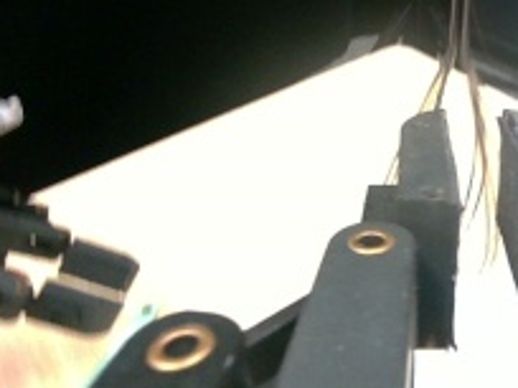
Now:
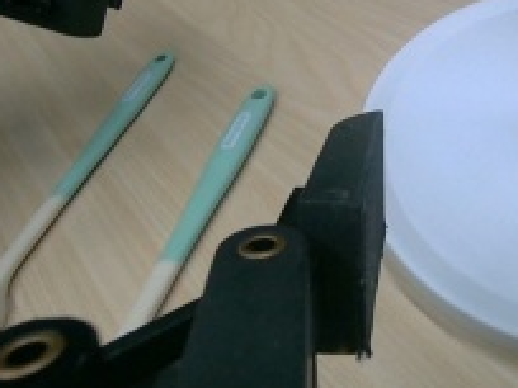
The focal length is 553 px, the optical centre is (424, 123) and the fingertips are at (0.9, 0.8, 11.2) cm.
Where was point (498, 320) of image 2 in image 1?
out of view
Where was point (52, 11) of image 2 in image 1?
[77, 321]
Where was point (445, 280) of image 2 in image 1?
out of view
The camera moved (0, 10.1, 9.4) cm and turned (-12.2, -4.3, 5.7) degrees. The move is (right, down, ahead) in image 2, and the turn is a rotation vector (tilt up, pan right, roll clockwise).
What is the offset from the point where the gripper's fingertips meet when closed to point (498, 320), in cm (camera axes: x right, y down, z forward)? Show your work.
Same point in image 1: out of view, so can't triangulate
Depth by eye ≈ 18.9 cm
Right of the camera = (x − centre x) × depth / focal length = (498 − 424) × 18.9 / 553 = 2.5 cm
Down from the camera = (y − centre y) × depth / focal length = (320 − 123) × 18.9 / 553 = 6.7 cm
Offset = (right, down, depth) − fingertips = (2.5, 6.7, 18.9) − (0.9, 0.8, 11.2) = (1.6, 5.9, 7.7) cm
Between the fingers? no
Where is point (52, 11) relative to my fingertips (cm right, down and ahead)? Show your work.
Same point in image 1: (77, 321)
Lens distortion: small
With the camera's turn undone = (77, 321) rotated by (12.2, 4.3, -5.7) degrees = (163, 219)
Disparity in y = 219 − 11 = 208 px
Pixels from centre = 219 − 123 = 96 px
Depth = (focal length × move down − pixels from centre × move ahead) / disparity = (553 × 10.1 − 96 × 9.4) / 208 = (5585.3 − 902.4) / 208 = 4682.9 / 208 = 22.5 cm
Right of the camera ≈ -15.3 cm
Down from the camera ≈ -4.6 cm
Offset = (right, down, depth) − fingertips = (-15.3, -4.6, 22.5) − (0.9, 0.8, 11.2) = (-16.2, -5.4, 11.3) cm
Between the fingers? no
